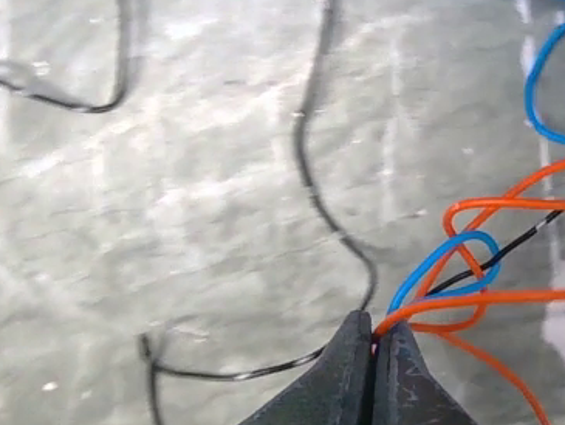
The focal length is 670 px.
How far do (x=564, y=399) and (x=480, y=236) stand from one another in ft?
0.172

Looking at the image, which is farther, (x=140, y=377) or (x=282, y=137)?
(x=140, y=377)

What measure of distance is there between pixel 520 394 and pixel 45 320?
13.7 cm

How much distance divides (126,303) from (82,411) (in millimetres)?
38

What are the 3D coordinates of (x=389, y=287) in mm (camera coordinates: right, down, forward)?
(29, 20, 179)

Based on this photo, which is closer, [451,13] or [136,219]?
[451,13]

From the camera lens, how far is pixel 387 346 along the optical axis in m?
0.117

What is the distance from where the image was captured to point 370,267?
7.05 inches

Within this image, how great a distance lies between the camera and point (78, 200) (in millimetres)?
195

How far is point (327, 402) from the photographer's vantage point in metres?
0.093

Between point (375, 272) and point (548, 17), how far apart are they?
0.257ft

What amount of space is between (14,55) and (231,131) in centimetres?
6.0

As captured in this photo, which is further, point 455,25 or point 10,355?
point 10,355

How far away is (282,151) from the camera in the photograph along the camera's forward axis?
0.179m

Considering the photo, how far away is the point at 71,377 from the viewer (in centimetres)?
20.6

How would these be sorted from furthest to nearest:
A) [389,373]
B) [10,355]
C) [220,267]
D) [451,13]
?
[10,355] > [220,267] > [451,13] > [389,373]

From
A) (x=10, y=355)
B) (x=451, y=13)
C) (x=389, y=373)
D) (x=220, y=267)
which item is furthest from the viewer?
(x=10, y=355)

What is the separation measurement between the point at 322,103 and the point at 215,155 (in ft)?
0.104

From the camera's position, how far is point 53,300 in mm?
203

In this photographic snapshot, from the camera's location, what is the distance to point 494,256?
0.559 ft

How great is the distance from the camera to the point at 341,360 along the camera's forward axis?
0.360 ft

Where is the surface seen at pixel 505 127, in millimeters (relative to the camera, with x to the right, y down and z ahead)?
(57, -22, 164)

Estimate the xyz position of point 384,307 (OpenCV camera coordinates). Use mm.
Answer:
(28, 26, 180)
